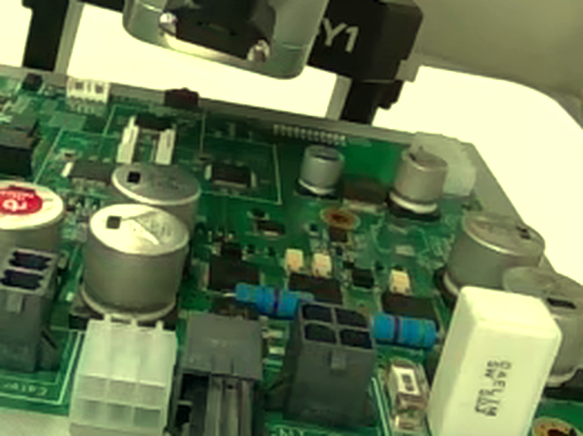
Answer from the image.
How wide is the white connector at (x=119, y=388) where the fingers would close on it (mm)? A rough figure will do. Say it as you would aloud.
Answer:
fourteen millimetres
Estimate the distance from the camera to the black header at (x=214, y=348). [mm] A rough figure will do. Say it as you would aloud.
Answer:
one hundred thirty-five millimetres
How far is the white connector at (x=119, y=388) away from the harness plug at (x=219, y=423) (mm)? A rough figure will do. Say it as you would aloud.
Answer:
seventeen millimetres
